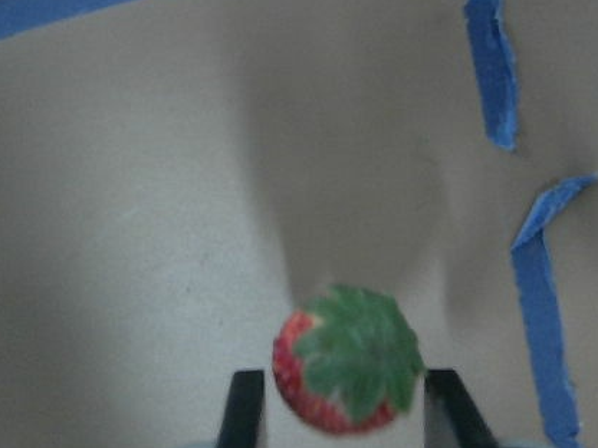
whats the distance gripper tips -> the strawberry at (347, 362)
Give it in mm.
22 mm
